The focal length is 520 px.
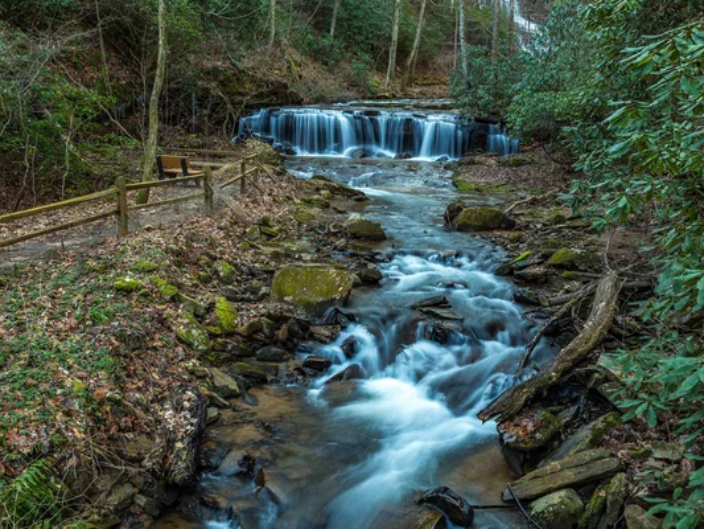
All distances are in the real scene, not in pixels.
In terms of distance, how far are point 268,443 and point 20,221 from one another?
315 inches

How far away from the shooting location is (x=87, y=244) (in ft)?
28.1

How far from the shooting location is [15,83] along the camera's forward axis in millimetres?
9755

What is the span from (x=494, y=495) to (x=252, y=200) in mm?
9930

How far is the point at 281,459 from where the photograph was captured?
5708 mm

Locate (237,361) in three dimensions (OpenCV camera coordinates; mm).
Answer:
(-1598, 1349, 7169)

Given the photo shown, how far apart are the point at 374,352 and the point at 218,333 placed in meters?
2.38

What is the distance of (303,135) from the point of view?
78.1ft

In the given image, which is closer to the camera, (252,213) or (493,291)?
(493,291)

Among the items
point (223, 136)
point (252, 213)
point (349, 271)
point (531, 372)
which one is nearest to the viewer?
point (531, 372)

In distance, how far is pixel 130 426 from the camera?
512cm

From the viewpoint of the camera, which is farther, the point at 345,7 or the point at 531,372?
the point at 345,7

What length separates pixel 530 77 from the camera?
1777cm

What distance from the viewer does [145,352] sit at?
613cm

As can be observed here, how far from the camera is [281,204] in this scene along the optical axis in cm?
1426

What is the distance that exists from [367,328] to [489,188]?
451 inches

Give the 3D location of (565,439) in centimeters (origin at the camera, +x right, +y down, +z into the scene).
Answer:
(224, 183, 542)

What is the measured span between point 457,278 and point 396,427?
4.61 m

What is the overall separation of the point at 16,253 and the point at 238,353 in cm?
403

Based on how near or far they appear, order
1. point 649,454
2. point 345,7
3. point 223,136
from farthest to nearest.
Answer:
point 345,7, point 223,136, point 649,454

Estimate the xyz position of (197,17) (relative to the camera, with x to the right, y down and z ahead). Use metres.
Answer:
(-5.88, -9.37, 19.62)

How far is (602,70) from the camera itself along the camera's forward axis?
7451 mm

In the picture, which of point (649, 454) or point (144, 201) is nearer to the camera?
point (649, 454)
